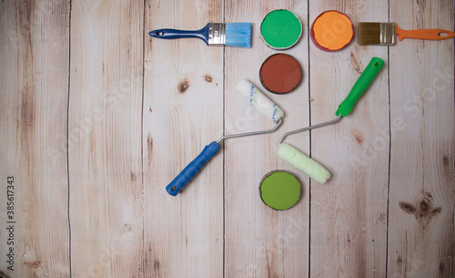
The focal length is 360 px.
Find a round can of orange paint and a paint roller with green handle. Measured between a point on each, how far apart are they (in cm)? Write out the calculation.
Round can of orange paint: pixel (331, 31), depth ≈ 74.4 cm
Paint roller with green handle: pixel (339, 113), depth ≈ 73.8 cm
Offset in the image plane ≈ 17.1 cm
Depth offset = 74.4 − 73.8 = 0.6 cm
Distance = √(offset in the image plane² + depth offset²) = √(17.1² + 0.6²) = 17.1 cm
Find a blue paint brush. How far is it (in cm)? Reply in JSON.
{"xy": [213, 34], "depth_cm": 74.8}
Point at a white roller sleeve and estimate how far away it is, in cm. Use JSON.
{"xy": [303, 163], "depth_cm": 72.5}
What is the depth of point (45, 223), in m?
0.787
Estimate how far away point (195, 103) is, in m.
0.768
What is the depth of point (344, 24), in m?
0.745
